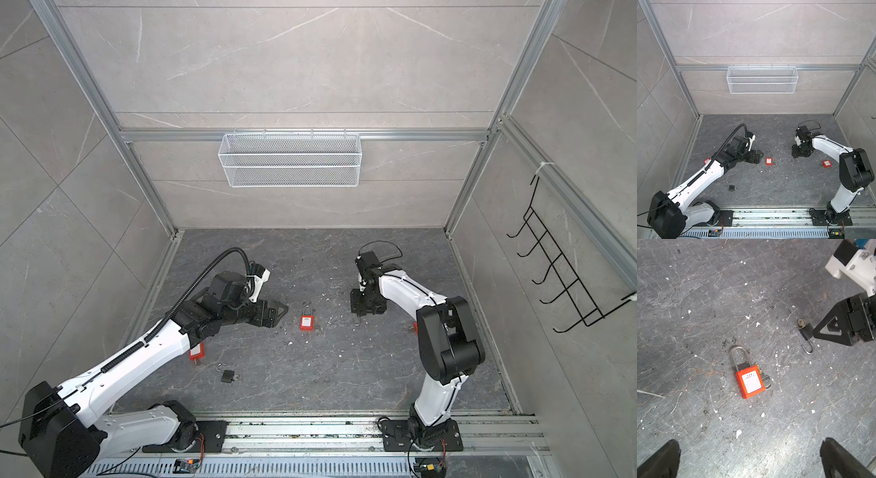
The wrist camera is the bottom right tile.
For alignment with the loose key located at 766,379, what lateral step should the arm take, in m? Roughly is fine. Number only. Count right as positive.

0.03

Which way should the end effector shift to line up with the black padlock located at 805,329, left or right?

right

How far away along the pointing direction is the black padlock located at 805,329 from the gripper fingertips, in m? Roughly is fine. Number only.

0.28

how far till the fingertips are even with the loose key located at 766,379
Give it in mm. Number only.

194

